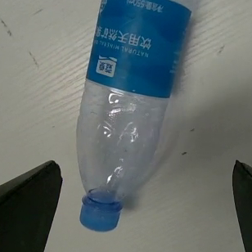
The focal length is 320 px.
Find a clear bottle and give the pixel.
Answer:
(135, 81)

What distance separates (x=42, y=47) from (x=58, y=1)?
0.131 feet

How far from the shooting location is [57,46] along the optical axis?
280mm

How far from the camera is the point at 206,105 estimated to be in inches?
10.34

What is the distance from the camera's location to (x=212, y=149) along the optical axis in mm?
268

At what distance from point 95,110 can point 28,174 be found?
0.346 feet

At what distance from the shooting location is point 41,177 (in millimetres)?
132

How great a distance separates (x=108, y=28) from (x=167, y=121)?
0.097 meters

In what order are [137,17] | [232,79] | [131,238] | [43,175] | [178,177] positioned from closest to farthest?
[43,175]
[137,17]
[232,79]
[178,177]
[131,238]

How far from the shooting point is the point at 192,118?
267mm

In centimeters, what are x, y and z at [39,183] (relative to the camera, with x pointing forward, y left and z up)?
(12.9, 3.4, -2.3)

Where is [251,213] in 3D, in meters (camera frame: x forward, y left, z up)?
(0.115, -0.047, -0.033)

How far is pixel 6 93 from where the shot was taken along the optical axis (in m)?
0.298

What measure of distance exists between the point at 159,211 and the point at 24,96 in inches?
6.22

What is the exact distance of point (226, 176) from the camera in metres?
0.270

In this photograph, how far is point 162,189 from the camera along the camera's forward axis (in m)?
0.285

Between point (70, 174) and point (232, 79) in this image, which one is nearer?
point (232, 79)

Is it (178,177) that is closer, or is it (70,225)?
(178,177)
